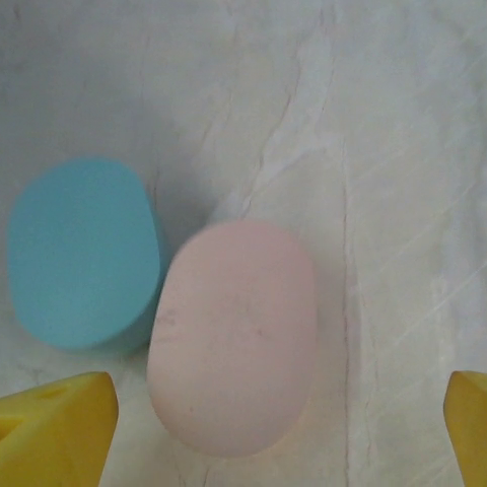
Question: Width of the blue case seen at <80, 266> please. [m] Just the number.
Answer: 0.04

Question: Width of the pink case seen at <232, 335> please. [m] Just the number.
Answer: 0.04

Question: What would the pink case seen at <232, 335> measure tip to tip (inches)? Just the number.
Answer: 2

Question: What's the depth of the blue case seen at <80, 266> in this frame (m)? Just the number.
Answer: 0.10

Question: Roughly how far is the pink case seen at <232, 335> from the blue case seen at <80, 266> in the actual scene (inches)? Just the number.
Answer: 2

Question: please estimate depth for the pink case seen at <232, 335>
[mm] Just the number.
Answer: 99

